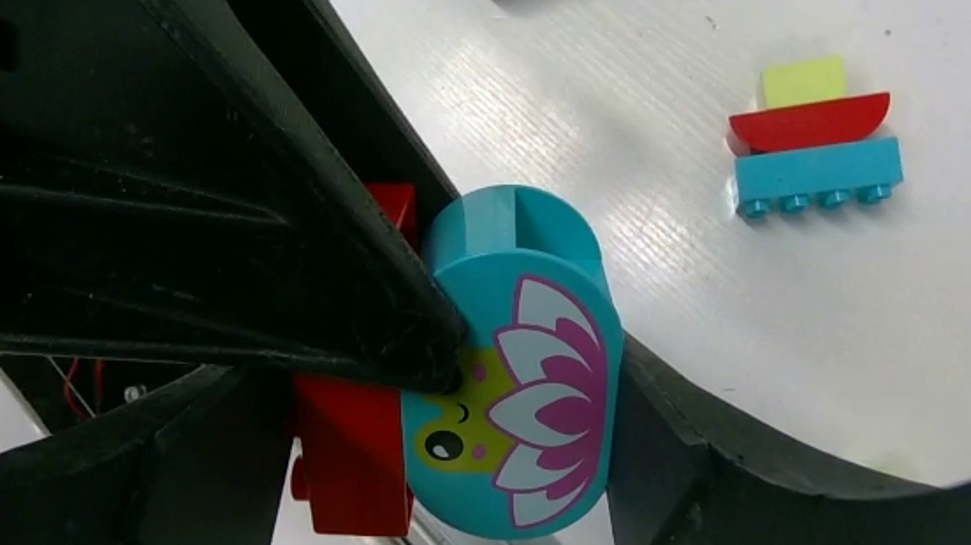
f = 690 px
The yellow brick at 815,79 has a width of 18 mm.
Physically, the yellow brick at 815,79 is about 33 mm in length.
